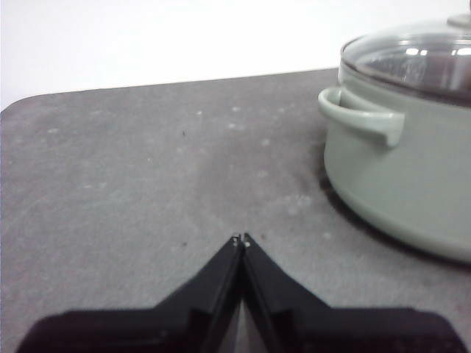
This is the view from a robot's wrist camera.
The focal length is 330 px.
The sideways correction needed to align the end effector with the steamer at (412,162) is 122 millimetres to the right.
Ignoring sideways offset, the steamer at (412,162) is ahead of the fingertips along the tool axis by 113 millimetres.
